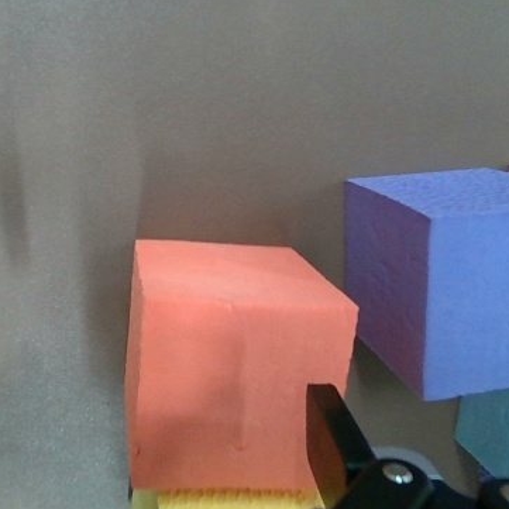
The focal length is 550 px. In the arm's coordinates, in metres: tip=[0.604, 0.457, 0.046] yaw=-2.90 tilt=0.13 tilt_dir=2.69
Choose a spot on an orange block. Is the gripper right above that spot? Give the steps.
Orange block: pixel (236, 364)
Where the gripper would land: (146, 395)
Offset right in the picture ≈ 0.025 m
Offset up in the picture ≈ 0.017 m
Picture right, in the arm's axes = (cos(yaw), sin(yaw)) = (cos(-2.90), sin(-2.90)) = (-0.971, -0.239)
Picture up, in the arm's axes = (-sin(yaw), cos(yaw)) = (0.239, -0.971)
Move = offset right * picture right + offset up * picture up = 0.025 * (-0.971, -0.239) + 0.017 * (0.239, -0.971) = (-0.020, -0.022) m
New position = tip + move = (0.604, 0.457) + (-0.020, -0.022) = (0.584, 0.435) m
Length of the move = sqrt((-0.020)^2 + (-0.022)^2) = 0.030 m
Lined up (within 0.02 m)? 0.030 >= 0.02, so no
